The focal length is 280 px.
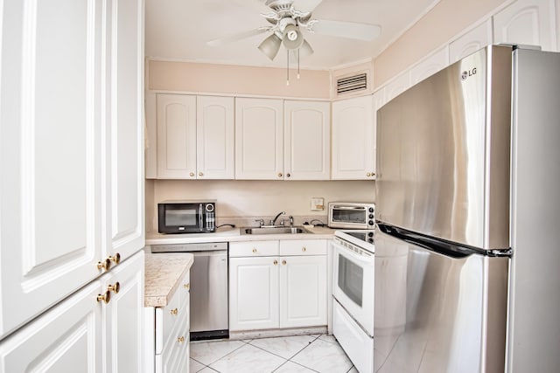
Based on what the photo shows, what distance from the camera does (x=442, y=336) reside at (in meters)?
0.90

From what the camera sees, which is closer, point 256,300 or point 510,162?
point 510,162

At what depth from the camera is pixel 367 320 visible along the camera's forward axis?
1752 mm

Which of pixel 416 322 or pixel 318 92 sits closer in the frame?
pixel 416 322

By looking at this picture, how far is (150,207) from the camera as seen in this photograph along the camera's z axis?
275 centimetres

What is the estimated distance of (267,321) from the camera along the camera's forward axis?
2.43 m

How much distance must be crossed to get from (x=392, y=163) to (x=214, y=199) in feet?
6.81

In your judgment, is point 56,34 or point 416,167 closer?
point 56,34

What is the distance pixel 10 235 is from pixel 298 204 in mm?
2742

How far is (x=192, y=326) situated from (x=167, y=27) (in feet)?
7.93

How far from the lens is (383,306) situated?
1.34 metres

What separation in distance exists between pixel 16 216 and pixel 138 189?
537mm

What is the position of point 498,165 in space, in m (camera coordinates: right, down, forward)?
(0.60, -0.06, 0.77)

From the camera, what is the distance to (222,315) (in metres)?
2.40

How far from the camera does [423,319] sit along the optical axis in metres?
1.00

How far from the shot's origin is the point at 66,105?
56 centimetres

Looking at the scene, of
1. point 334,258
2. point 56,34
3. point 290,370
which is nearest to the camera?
point 56,34

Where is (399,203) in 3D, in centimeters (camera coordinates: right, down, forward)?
(50, 7, 118)

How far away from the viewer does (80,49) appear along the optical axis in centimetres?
61

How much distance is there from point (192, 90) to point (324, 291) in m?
2.24

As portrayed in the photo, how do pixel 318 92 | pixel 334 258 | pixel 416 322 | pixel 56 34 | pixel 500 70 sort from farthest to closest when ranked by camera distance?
pixel 318 92
pixel 334 258
pixel 416 322
pixel 500 70
pixel 56 34

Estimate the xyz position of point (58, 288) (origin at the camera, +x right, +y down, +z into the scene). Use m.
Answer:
(-0.43, 0.20, 0.54)

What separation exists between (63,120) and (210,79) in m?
2.36
